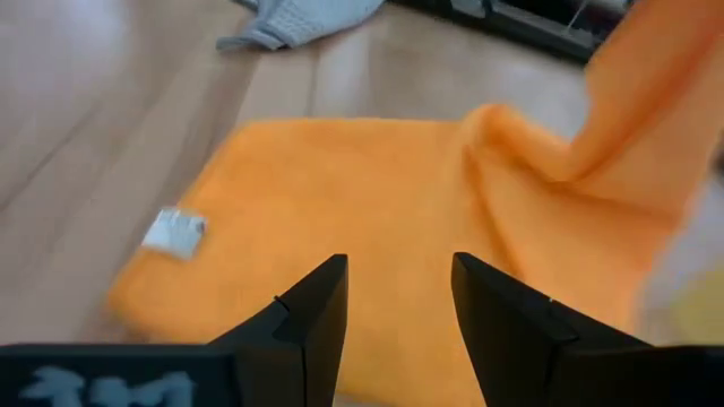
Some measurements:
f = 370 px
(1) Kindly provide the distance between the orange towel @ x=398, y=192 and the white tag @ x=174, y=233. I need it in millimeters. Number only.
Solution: 122
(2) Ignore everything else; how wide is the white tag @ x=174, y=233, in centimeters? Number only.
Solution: 2.2
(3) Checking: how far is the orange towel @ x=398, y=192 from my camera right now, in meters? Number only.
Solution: 0.221
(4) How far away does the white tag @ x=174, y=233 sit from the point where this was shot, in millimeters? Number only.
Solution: 165
